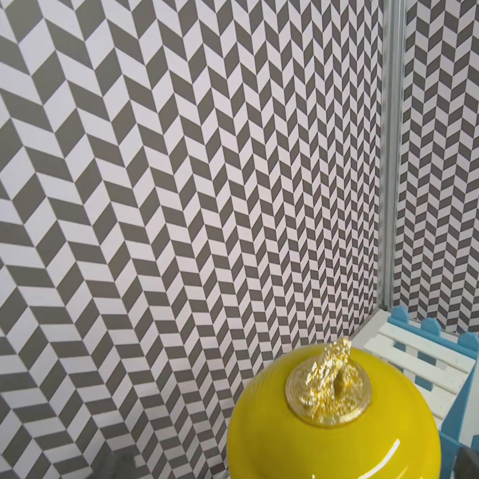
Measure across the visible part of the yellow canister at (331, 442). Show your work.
Real span ≈ 11.8 cm
Edges: (228, 442), (439, 442)
Span in the image = 439 - 228 = 211 px
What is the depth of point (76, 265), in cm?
32.7
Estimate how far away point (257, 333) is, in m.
0.564
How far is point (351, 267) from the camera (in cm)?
76.5
